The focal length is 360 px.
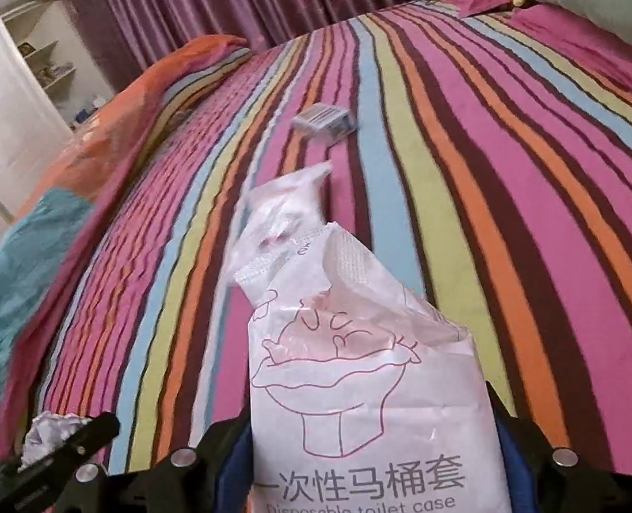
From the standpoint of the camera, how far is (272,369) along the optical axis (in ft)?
0.33

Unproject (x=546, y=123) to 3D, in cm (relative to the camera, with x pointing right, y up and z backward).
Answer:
(22.2, 14.2, -28.1)

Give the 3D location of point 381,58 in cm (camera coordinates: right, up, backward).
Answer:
(10.7, 38.2, -59.1)

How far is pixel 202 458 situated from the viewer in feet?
0.25

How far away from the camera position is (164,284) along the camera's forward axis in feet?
1.23

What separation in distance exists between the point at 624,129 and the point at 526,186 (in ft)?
0.50

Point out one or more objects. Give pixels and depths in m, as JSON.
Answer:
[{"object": "white plastic packet", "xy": [368, 438], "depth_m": 0.079}, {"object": "small grey box", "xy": [323, 122], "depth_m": 0.394}, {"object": "crumpled white wrapper", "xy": [282, 208], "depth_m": 0.287}]

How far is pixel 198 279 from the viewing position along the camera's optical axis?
0.35 metres

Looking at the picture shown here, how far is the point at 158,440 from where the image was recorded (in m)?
0.24

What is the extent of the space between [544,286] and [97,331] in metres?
0.49

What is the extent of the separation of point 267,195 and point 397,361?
0.24 meters

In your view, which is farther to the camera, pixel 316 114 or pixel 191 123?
pixel 191 123

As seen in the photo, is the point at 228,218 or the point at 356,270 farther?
the point at 228,218

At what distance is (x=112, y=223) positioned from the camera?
63.4cm

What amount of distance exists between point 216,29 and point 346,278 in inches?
96.85

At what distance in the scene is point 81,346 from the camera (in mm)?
400

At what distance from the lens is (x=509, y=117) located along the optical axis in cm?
31.0

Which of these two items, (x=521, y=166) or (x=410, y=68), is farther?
(x=410, y=68)
